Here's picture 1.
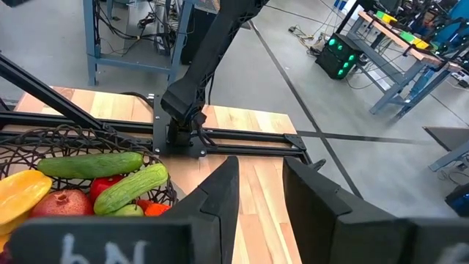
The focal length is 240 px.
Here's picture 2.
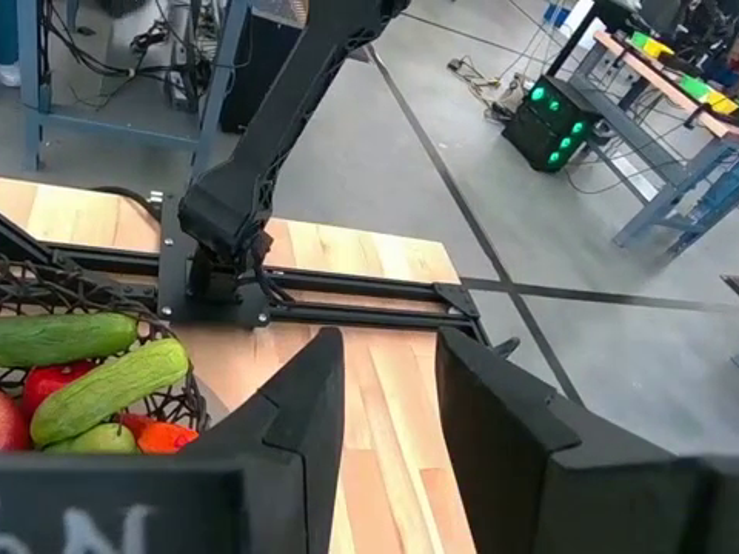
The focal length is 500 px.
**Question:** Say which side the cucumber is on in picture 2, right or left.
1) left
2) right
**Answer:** 1)

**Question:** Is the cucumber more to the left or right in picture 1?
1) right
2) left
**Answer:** 2)

